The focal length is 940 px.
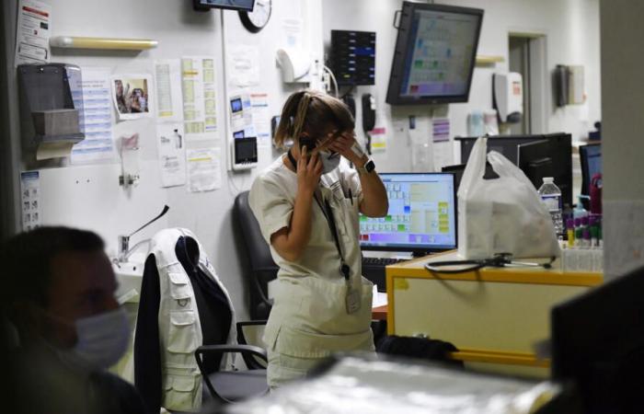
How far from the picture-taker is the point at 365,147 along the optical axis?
20.9 feet

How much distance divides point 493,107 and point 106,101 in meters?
4.59

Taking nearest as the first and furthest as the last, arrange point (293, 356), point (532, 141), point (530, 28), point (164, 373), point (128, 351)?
point (128, 351), point (293, 356), point (164, 373), point (532, 141), point (530, 28)

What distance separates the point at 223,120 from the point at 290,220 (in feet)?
7.72

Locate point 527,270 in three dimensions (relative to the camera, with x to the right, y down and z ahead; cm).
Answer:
(49, 15, 224)

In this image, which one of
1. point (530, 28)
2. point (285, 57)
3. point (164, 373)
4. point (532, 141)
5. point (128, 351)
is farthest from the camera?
point (530, 28)

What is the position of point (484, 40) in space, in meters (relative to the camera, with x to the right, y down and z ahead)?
(1.38, -1.41, 7.94)

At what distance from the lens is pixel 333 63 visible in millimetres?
6023

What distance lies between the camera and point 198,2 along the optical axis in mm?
4832

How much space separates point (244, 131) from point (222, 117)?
206 mm

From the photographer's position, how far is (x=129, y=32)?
4.46m

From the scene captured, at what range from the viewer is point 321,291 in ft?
9.39

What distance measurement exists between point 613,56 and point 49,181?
2.57 metres

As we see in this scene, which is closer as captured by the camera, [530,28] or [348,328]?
[348,328]

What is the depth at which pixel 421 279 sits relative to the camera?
234cm

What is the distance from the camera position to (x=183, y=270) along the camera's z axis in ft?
11.6

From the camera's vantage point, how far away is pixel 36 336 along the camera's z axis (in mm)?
1692

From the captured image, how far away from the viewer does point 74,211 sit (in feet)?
13.3

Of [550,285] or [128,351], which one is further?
[550,285]

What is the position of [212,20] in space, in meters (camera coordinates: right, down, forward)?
(-0.59, -1.01, 5.06)

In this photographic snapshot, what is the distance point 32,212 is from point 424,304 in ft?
6.77

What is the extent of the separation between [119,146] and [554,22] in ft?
19.3

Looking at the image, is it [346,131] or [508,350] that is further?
[346,131]
